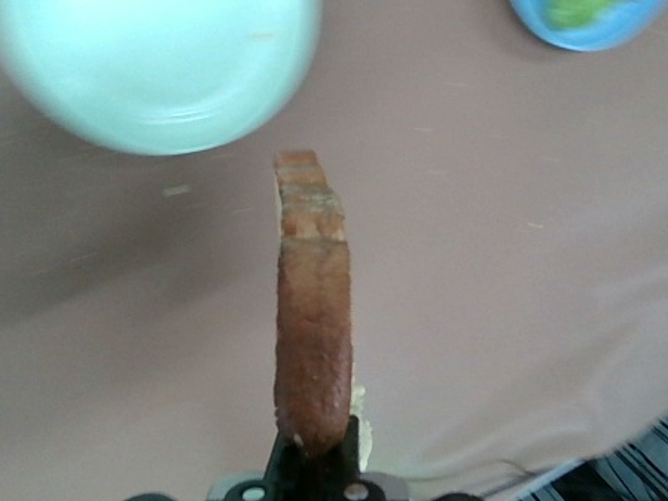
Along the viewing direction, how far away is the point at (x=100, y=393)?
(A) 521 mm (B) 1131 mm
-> (A)
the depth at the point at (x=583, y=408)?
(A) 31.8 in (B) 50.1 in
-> (A)
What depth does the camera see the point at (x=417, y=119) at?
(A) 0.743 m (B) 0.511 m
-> (B)
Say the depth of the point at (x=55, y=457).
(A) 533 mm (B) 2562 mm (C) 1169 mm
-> (A)
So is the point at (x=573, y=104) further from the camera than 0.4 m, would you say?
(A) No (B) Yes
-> (B)
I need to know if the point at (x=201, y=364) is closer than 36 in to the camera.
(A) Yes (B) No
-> (A)
